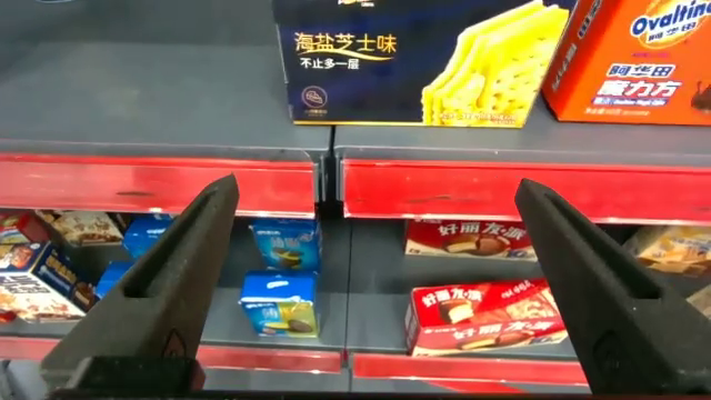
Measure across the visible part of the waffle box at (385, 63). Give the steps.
Real span ~ 15.6 cm
Edge pixels: (283, 63), (548, 63)
Apparent span = 548 - 283 = 265 px
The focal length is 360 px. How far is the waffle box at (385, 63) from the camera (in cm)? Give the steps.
Distance = focal length * real span / apparent span = 360 * 15.6 / 265 = 21.2 cm
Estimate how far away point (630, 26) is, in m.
0.20
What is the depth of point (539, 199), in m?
0.11
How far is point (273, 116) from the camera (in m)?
0.26
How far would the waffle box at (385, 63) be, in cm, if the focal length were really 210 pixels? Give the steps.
Distance = focal length * real span / apparent span = 210 * 15.6 / 265 = 12.4 cm
